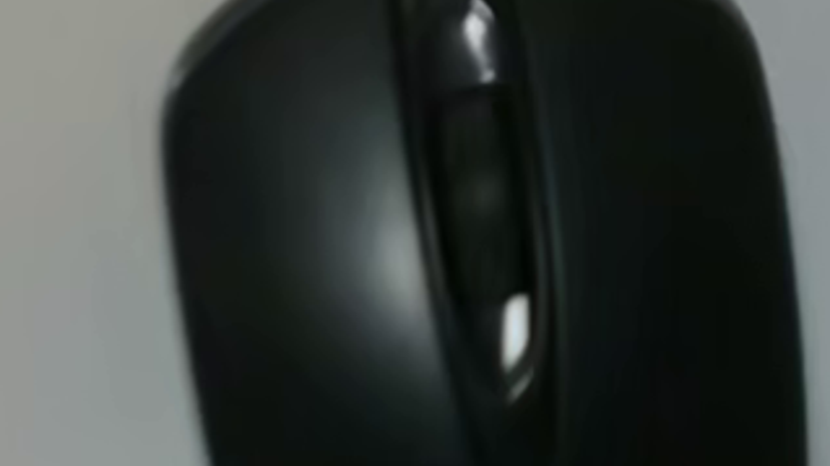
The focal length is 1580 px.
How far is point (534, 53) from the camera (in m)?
0.142
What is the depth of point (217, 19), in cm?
14.7
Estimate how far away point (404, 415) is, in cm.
14.4
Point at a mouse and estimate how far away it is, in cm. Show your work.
Location: (472, 165)
Endpoints: (196, 394), (797, 312)
Size in the image = √((797 − 196)² + (394 − 312)²) = 607 px
True size ≈ 5.8 cm
Depth = focal length × true size ÷ size in the image = 1580 × 5.8 ÷ 607 = 15.1 cm
